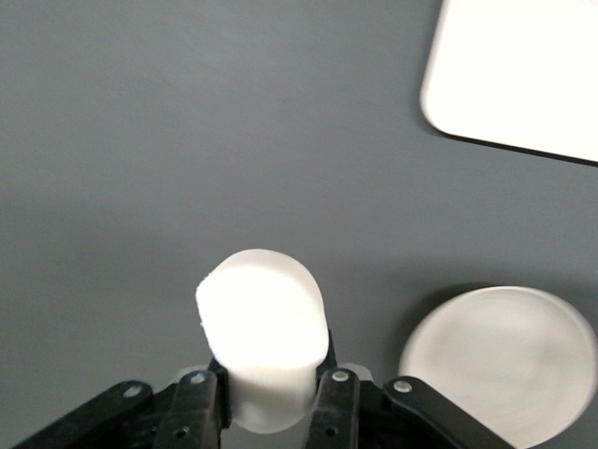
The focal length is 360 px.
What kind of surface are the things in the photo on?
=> A plain grey surface
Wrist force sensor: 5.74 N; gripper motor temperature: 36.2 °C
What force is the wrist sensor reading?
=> 5.74 N
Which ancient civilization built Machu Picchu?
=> Machu Picchu was built by the Inca civilization.
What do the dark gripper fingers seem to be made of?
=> They seem to be made of black plastic or metal, with metal screws.
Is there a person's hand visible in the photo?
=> No, there is no person's hand in view.
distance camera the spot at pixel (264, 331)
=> 121mm.
